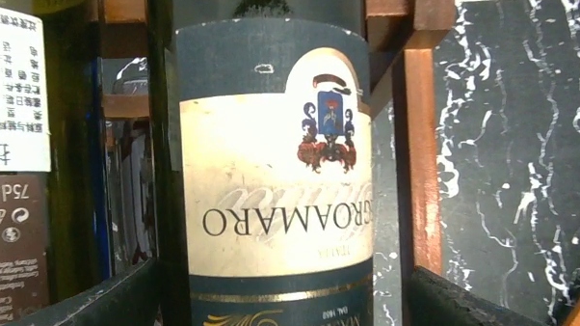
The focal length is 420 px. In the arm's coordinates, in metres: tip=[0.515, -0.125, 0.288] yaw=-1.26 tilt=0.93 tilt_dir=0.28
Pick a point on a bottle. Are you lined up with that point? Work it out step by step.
Bottle: pixel (265, 195)
Spot straight below the gripper: (280, 267)
Error right in the image ≈ -0.006 m
Error up in the image ≈ 0.022 m
Image right, in the arm's axes = (cos(yaw), sin(yaw)) = (cos(-1.26), sin(-1.26)) = (0.306, -0.952)
Image up, in the arm's axes = (-sin(yaw), cos(yaw)) = (0.952, 0.306)
Move = error right × image right + error up × image up = -0.006 × (0.306, -0.952) + 0.022 × (0.952, 0.306) = (0.019, 0.012) m
Target = tip + move = (0.515, -0.125) + (0.019, 0.012) = (0.534, -0.113) m
Length of the move = √(0.019² + 0.012²) = 0.022 m
Lined up (within 0.02 m)? 0.022 ≥ 0.02, so no
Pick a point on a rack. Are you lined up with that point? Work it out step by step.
Rack: pixel (409, 7)
Spot straight below the gripper: (280, 267)
Error right in the image ≈ 0.049 m
Error up in the image ≈ 0.099 m
Image right, in the arm's axes = (cos(yaw), sin(yaw)) = (cos(-1.26), sin(-1.26)) = (0.306, -0.952)
Image up, in the arm's axes = (-sin(yaw), cos(yaw)) = (0.952, 0.306)
Move = error right × image right + error up × image up = 0.049 × (0.306, -0.952) + 0.099 × (0.952, 0.306) = (0.109, -0.016) m
Target = tip + move = (0.515, -0.125) + (0.109, -0.016) = (0.624, -0.141) m
Length of the move = √(0.109² + (-0.016)²) = 0.110 m
Lined up (within 0.02 m)? 0.110 ≥ 0.02, so no
